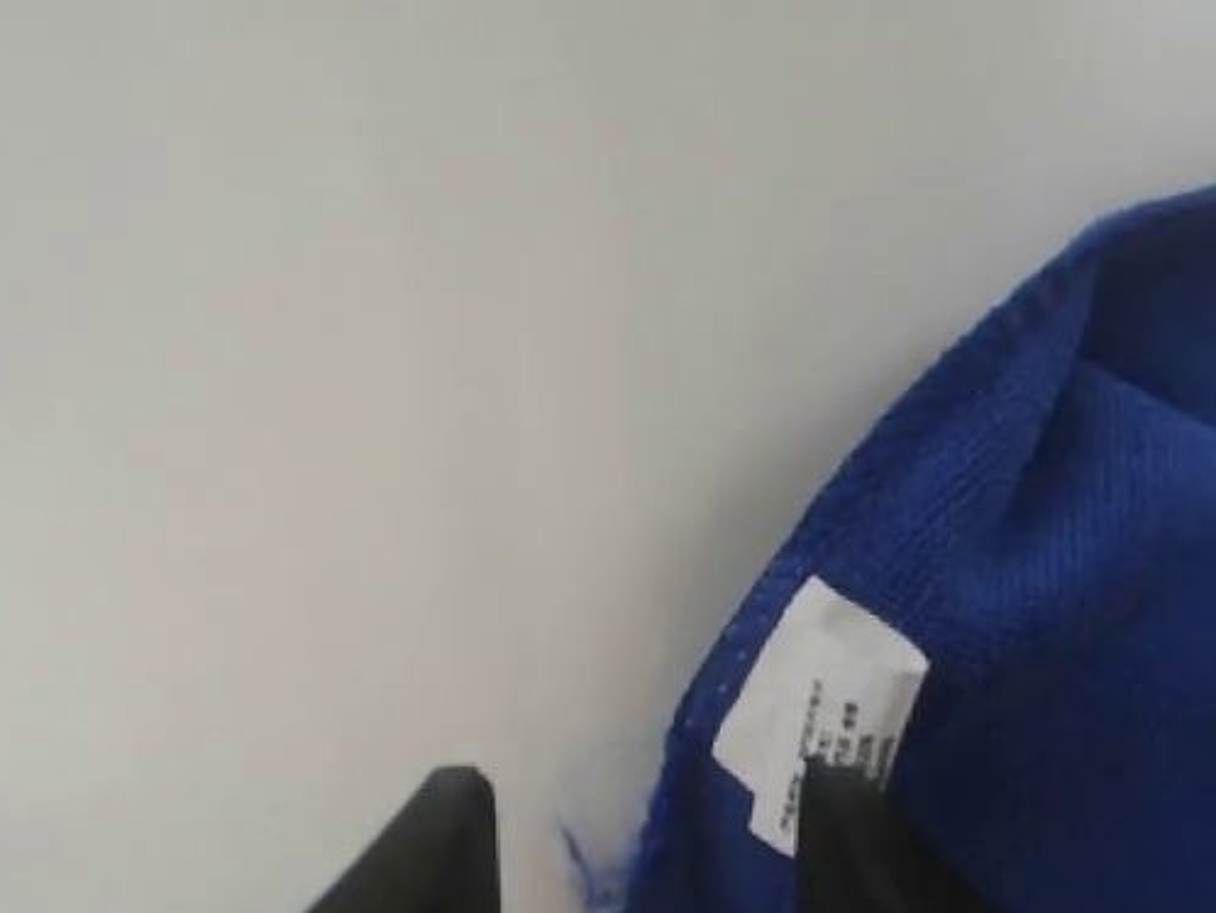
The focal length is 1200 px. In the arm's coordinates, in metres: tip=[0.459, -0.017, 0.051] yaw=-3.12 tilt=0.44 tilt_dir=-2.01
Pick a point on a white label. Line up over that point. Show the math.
White label: pixel (836, 709)
Going straight down, the gripper lands at: (584, 787)
Gap right in the image: about 0.028 m
Gap up in the image: about 0.011 m
Image right, in the arm's axes = (cos(yaw), sin(yaw)) = (cos(-3.12), sin(-3.12)) = (-1.000, -0.022)
Image up, in the arm's axes = (-sin(yaw), cos(yaw)) = (0.022, -1.000)
Move = gap right * image right + gap up * image up = 0.028 * (-1.000, -0.022) + 0.011 * (0.022, -1.000) = (-0.028, -0.012) m
Target = tip + move = (0.459, -0.017) + (-0.028, -0.012) = (0.431, -0.029) m
Length of the move = sqrt((-0.028)^2 + (-0.012)^2) = 0.030 m
Already lined up (within 0.02 m)? 0.030 >= 0.02, so no
